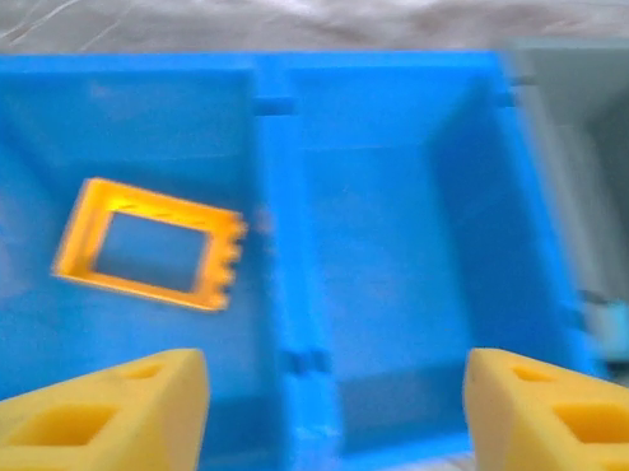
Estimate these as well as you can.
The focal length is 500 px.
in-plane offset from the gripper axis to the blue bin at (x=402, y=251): right by 5 centimetres and down by 13 centimetres
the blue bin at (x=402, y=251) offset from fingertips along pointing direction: 25 centimetres
